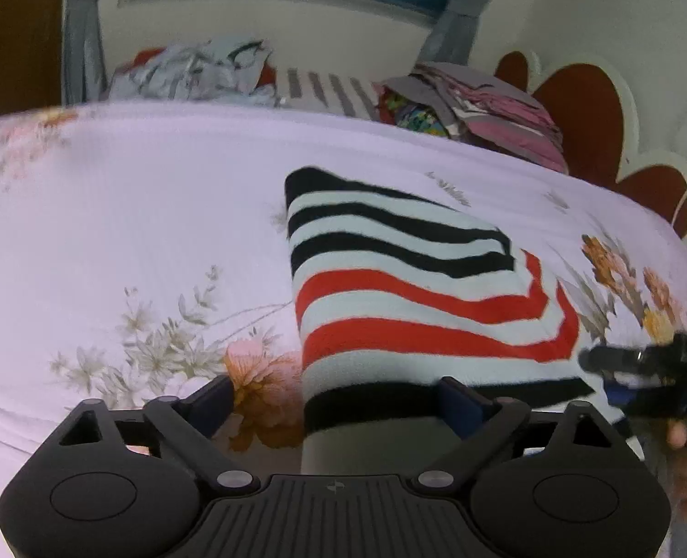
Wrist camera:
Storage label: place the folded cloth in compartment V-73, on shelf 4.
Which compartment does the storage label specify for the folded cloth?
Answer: Compartment V-73.
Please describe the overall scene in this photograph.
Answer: A folded cloth with black, white and red stripes lies on a pale sheet printed with flowers, with a black gripper in the foreground. Further back, there are piles of fabric and a brown, scalloped panel with a pale edge. Part of a hand is visible at the right edge.
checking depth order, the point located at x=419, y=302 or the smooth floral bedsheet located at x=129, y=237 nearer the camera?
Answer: The point located at x=419, y=302, it seems.
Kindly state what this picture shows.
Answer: The picture shows a black gripper positioned in front of a folded striped cloth on a floral sheet.
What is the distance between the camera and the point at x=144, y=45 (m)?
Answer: Roughly 1.183 m.
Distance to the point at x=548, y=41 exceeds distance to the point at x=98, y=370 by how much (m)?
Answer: 1.020 m behind.
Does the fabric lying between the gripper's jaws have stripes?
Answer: Yes, it has stripes.
